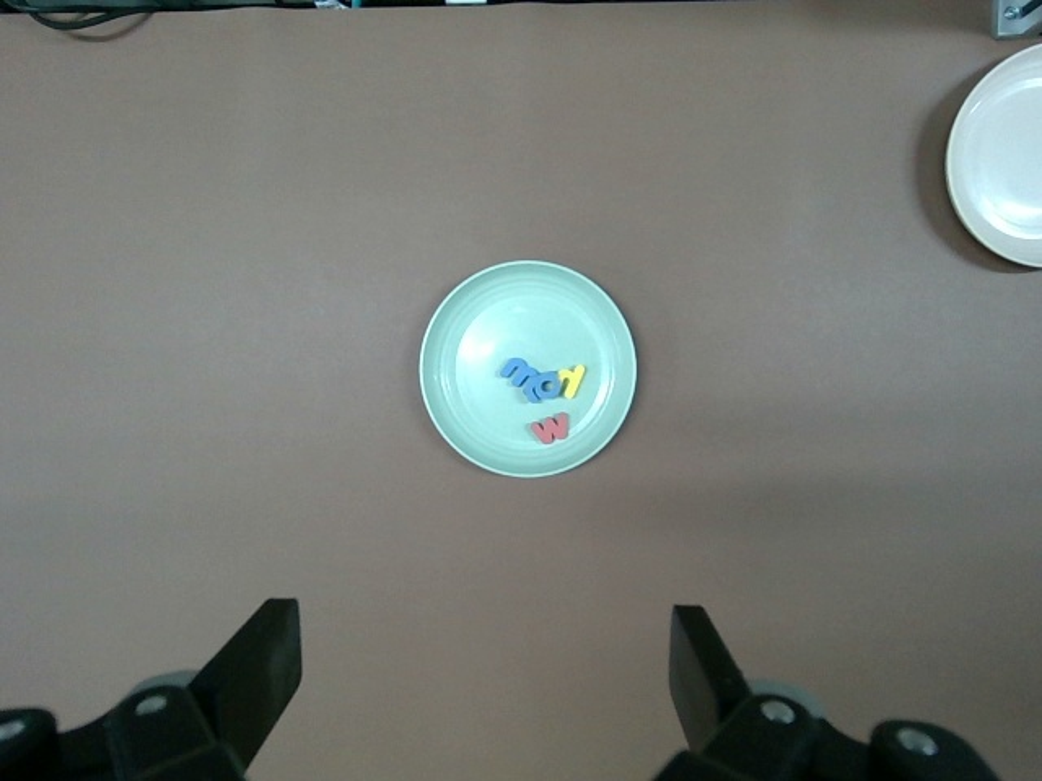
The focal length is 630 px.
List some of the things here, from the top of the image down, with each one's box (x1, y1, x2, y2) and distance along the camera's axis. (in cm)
1. white plate: [946, 46, 1042, 267], 57.7 cm
2. mint green plate: [420, 260, 637, 478], 60.0 cm
3. blue letter: [500, 358, 537, 387], 59.8 cm
4. red letter w: [531, 412, 568, 444], 60.1 cm

